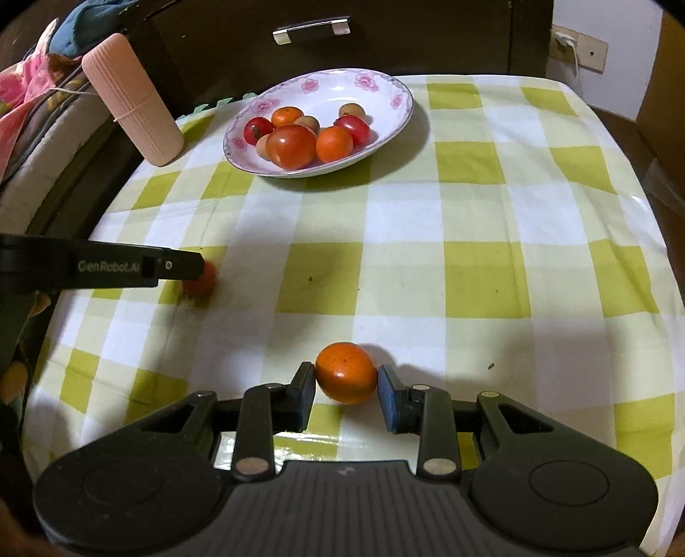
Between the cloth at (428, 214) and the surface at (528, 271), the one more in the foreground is the surface at (528, 271).
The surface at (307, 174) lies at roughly 0.235 metres from the camera.
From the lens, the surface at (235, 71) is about 0.341 metres away.
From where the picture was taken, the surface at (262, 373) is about 0.197 metres away.
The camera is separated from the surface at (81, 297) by 0.262 metres.
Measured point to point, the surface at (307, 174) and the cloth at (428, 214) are 0.098 metres apart.
